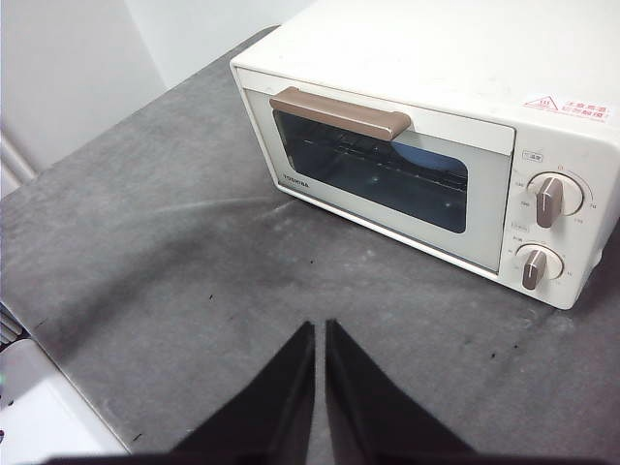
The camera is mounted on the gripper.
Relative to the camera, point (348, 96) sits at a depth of 366 mm.
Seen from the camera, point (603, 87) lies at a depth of 290 mm.
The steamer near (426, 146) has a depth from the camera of 351 mm.
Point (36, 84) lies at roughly 1206 mm from the camera.
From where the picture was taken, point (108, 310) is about 515 mm away.
